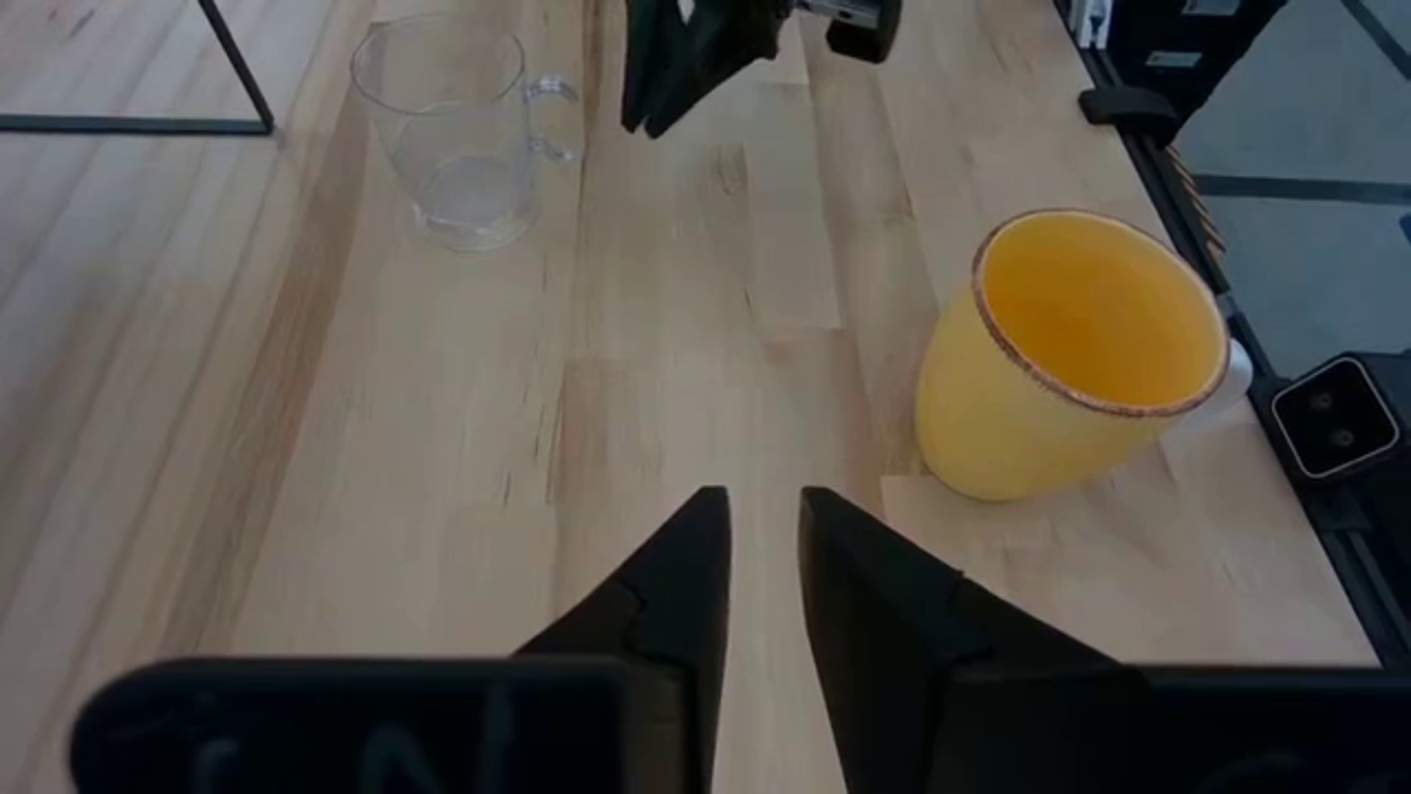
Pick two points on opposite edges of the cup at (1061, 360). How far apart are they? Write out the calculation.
Physical size ≈ 9.1 cm
Endpoints: (995, 230), (1114, 464)
Size in pixels = √((1114 - 995)² + (464 - 230)²) = 263 px
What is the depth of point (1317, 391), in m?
0.322
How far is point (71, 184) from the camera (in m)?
0.366
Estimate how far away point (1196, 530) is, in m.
0.318
